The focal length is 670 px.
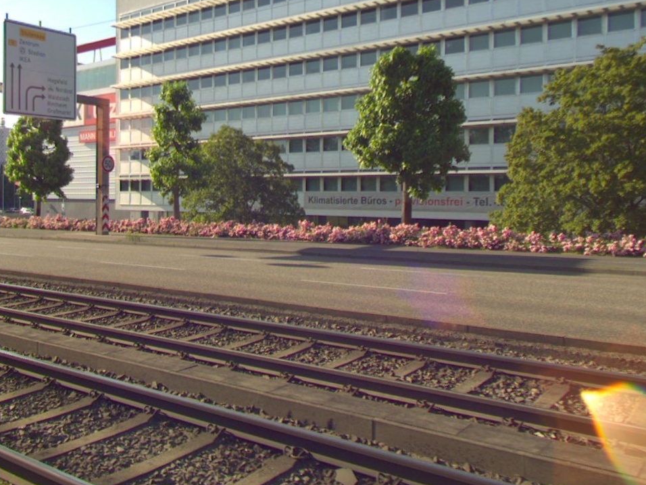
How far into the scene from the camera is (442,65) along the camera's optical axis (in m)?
22.9

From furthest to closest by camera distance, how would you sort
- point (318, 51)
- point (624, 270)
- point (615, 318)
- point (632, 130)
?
1. point (318, 51)
2. point (632, 130)
3. point (624, 270)
4. point (615, 318)

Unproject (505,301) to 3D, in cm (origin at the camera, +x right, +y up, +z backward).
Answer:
(267, -83, -1105)

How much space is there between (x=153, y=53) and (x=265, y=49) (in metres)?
15.2

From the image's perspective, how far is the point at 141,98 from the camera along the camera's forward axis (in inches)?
2806

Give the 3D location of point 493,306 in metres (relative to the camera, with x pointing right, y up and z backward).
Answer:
(2.39, -0.87, -10.55)

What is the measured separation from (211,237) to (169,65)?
46871 millimetres

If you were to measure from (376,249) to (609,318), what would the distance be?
1159cm

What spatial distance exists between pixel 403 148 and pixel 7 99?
1445cm

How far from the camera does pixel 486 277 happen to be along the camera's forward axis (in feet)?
48.6

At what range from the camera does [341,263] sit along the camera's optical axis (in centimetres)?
1783

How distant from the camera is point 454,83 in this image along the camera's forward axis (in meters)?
24.0

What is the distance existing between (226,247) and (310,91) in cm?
3937

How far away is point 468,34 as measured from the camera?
171 feet

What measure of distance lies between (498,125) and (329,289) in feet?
138

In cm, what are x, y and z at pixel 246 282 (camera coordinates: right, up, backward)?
(-145, -74, -1287)

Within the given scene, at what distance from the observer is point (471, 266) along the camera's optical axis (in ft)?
59.3

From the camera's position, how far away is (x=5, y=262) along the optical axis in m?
16.2

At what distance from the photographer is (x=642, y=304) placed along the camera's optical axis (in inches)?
447

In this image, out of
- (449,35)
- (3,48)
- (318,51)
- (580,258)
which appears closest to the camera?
(580,258)

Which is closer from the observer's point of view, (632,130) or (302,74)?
(632,130)

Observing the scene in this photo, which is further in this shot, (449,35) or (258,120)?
(258,120)
